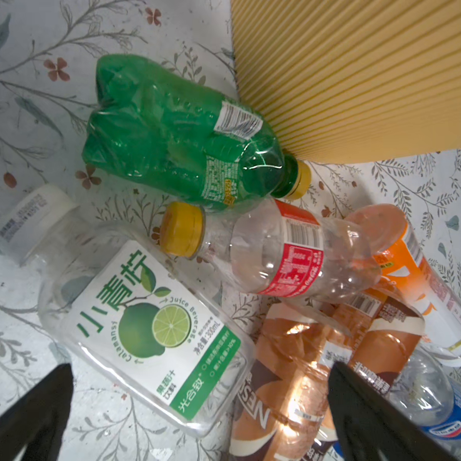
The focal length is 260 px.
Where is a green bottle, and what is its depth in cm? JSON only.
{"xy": [177, 138], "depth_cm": 14.7}
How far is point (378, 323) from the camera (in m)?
0.196
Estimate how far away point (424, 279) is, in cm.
21.2
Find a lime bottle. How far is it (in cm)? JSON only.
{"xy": [118, 308], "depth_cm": 13.5}
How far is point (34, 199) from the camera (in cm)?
12.0
